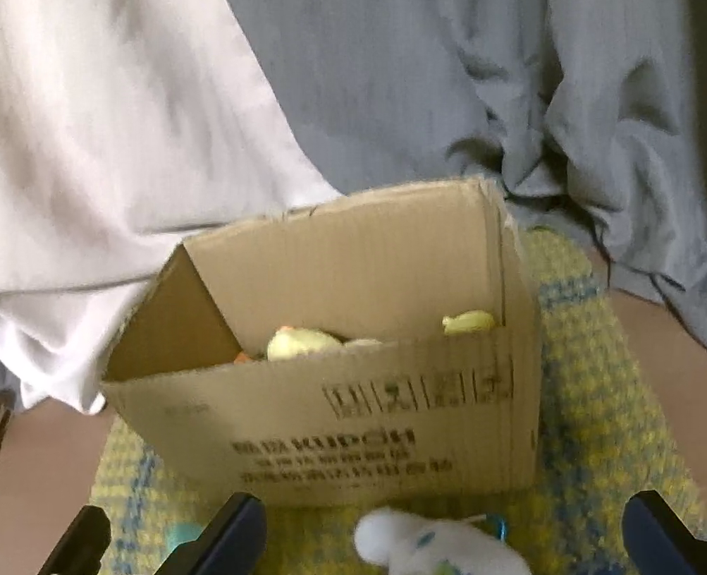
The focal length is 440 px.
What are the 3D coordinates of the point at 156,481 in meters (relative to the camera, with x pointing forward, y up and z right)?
(0.337, -0.161, -0.186)

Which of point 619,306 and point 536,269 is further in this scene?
point 536,269

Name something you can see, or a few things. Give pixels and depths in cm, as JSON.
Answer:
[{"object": "box", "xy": [366, 436], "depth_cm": 20.6}, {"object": "mat", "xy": [605, 393], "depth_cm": 27.6}]

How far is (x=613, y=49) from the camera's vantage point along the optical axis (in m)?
0.232

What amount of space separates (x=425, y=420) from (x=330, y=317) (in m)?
0.171

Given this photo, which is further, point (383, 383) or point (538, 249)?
point (538, 249)

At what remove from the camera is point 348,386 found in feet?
0.601

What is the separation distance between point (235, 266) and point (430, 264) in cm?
14.8

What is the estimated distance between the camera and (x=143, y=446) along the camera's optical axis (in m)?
0.378

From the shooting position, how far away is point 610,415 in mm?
260

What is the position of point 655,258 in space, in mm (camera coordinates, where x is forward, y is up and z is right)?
(320, 37, 264)

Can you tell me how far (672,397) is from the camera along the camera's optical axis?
0.258m

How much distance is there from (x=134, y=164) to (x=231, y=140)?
9.8cm

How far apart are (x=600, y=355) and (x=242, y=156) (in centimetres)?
38.0

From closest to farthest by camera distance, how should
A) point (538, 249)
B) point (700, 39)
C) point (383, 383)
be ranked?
point (383, 383), point (700, 39), point (538, 249)

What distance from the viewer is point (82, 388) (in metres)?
0.422

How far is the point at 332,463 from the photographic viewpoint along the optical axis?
226 mm

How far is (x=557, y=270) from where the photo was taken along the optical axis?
0.404 m
